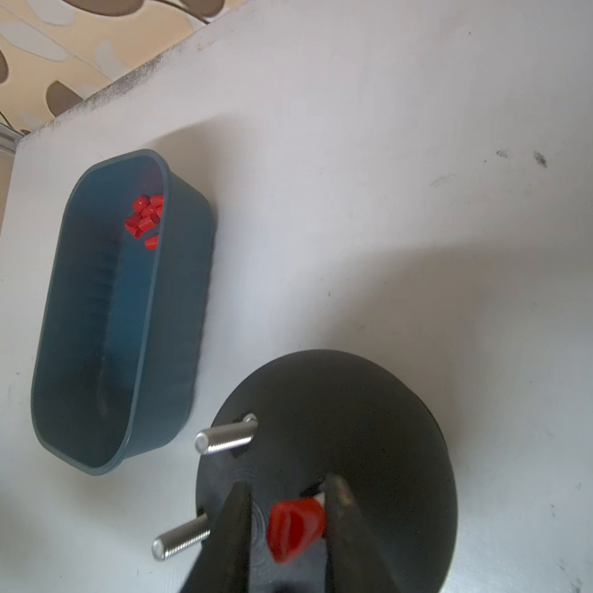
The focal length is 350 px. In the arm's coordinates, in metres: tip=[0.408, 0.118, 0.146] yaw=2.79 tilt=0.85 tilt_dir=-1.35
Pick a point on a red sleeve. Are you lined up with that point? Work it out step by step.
Red sleeve: at (292, 526)
Where the gripper would land if it went straight down: (284, 502)
Offset right in the picture: about 0.005 m
Offset up in the picture: about -0.004 m
Picture right, in the arm's axes = (cos(yaw), sin(yaw)) = (cos(2.79), sin(2.79)) = (-0.939, 0.344)
Picture up, in the arm's axes = (-sin(yaw), cos(yaw)) = (-0.344, -0.939)
Move = offset right * picture right + offset up * picture up = 0.005 * (-0.939, 0.344) + (-0.004) * (-0.344, -0.939) = (-0.003, 0.005) m
Target = tip + move = (0.408, 0.118) + (-0.003, 0.005) = (0.405, 0.123) m
Distance to move = sqrt((-0.003)^2 + 0.005^2) = 0.006 m
Lined up (within 0.02 m)? 0.006 < 0.02, so yes
